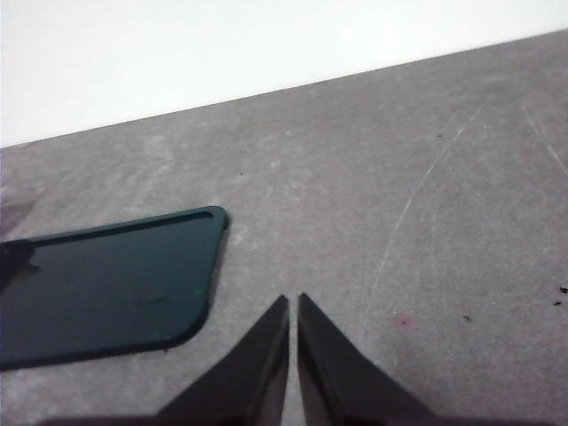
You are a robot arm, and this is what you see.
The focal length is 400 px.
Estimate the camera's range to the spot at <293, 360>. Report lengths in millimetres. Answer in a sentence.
That's 243 millimeters.
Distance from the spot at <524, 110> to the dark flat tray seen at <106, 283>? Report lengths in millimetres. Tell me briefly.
approx 458 millimeters
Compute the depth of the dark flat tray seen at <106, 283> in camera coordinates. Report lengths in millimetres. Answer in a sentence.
The camera is 340 millimeters from the dark flat tray seen at <106, 283>.
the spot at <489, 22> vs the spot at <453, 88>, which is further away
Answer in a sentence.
The spot at <489, 22> is further.
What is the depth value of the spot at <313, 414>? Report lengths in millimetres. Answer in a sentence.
It's about 96 millimeters away.
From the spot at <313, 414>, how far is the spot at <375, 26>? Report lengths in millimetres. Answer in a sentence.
They're about 638 millimeters apart.
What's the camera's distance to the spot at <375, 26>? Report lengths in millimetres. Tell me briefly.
Somewhere near 623 millimeters.
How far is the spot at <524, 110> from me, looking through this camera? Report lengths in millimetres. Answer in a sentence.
The camera is 441 millimeters from the spot at <524, 110>.
